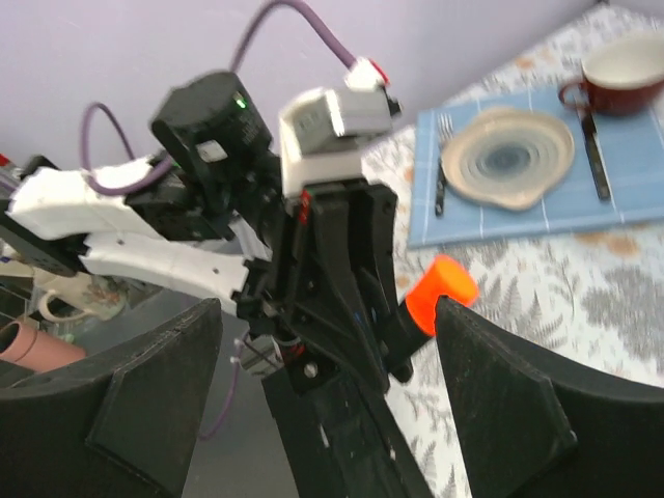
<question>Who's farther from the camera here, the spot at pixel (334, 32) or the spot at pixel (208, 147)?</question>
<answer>the spot at pixel (334, 32)</answer>
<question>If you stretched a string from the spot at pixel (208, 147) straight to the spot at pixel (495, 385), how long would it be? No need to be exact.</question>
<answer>~23 centimetres</answer>
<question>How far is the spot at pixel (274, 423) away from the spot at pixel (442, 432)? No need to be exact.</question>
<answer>~22 centimetres</answer>
